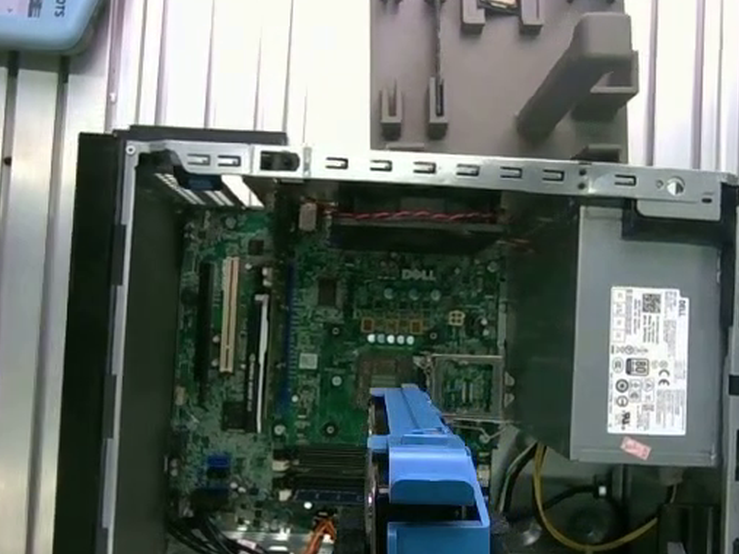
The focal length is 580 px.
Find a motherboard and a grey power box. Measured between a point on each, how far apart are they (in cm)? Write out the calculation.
Motherboard: at (298, 324), depth ≈ 44.1 cm
Grey power box: at (618, 349), depth ≈ 30.6 cm
Difference in the image plane ≈ 18.9 cm
Depth difference = 44.1 − 30.6 = 13.5 cm
Straight-line distance = √(difference in the image plane² + depth difference²) = √(18.9² + 13.5²) = 23.2 cm
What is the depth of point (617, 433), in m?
0.304
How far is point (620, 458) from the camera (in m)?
0.303
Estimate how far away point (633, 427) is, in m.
0.304
